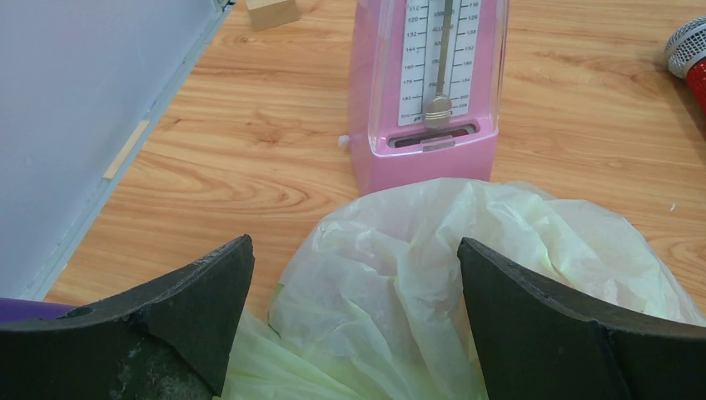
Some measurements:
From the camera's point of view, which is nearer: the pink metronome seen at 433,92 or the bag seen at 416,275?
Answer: bag
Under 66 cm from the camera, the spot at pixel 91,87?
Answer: yep
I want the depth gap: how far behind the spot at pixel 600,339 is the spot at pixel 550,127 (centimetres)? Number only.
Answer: 23.6
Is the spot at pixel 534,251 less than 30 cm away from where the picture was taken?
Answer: yep
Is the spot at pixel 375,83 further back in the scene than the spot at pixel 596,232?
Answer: yep
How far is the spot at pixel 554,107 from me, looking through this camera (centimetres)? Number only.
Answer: 31.3
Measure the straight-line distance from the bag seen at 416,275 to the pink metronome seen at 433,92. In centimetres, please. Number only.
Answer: 10.3
